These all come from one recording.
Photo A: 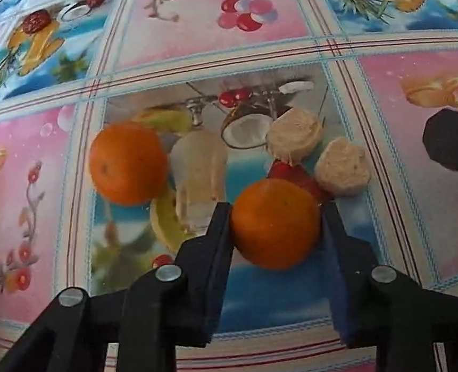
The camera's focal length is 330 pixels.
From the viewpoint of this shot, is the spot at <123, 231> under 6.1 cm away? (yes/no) no
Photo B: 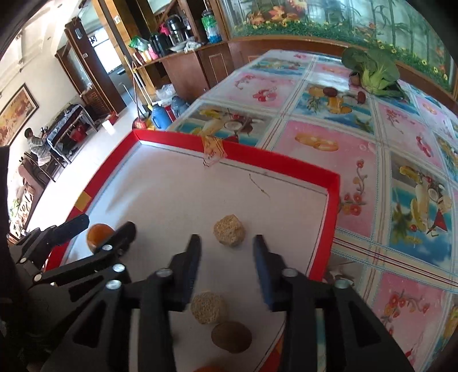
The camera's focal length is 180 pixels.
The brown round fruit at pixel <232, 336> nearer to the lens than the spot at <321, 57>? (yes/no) yes
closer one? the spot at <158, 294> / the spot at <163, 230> The spot at <158, 294> is the nearer one.
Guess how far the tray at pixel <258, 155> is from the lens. About 15.3 cm from the camera.
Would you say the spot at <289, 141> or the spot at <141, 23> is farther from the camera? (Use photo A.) The spot at <141, 23> is farther.
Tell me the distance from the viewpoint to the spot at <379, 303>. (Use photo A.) It's about 7.3 cm away.
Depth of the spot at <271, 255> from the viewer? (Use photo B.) It's 9.6 cm away.
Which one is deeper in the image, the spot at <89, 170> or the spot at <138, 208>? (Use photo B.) The spot at <89, 170>, it's more distant.
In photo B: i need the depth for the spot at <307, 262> Depth: 11.4 cm.
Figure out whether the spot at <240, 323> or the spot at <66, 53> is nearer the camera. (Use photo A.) Closer: the spot at <240, 323>
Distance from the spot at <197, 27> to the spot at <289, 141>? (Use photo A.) 11.6 cm
